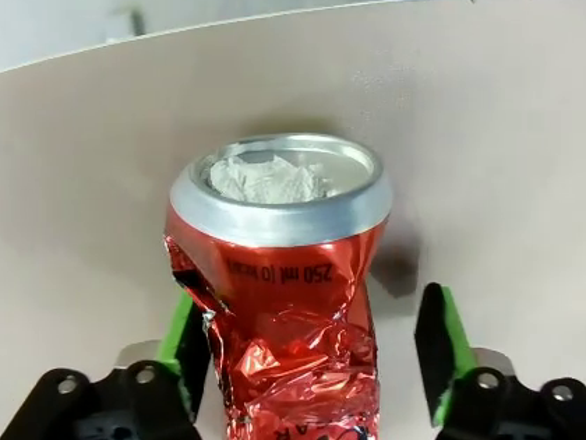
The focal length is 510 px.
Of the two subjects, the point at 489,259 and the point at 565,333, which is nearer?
the point at 489,259

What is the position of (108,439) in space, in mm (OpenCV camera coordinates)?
(-39, 47, 97)

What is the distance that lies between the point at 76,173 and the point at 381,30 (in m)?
0.10

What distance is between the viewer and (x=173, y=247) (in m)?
0.12

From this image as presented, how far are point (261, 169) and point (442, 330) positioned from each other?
0.06m

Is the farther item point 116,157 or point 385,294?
point 385,294

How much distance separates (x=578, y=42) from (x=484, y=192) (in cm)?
5.6

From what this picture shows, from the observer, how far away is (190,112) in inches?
5.20

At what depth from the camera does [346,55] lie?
12.9 cm

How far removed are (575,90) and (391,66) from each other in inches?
2.48

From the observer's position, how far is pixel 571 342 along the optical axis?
7.29 inches

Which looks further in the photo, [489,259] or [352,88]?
[489,259]

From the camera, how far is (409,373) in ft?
0.59

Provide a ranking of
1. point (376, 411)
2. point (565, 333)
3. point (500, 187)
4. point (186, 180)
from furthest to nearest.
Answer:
point (565, 333) > point (500, 187) > point (376, 411) > point (186, 180)

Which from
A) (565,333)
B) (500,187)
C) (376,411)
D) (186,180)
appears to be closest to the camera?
(186,180)

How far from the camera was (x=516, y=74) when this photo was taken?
0.14 meters

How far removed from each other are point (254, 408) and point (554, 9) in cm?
14.0

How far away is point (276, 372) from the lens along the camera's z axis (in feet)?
0.38

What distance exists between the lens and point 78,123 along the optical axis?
5.11 inches

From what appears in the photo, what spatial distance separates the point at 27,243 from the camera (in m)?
0.14

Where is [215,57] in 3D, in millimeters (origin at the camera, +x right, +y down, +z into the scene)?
(-20, -42, 126)

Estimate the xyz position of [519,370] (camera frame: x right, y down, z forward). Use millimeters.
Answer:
(93, 63, 188)

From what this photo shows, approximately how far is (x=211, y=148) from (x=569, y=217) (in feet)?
0.40
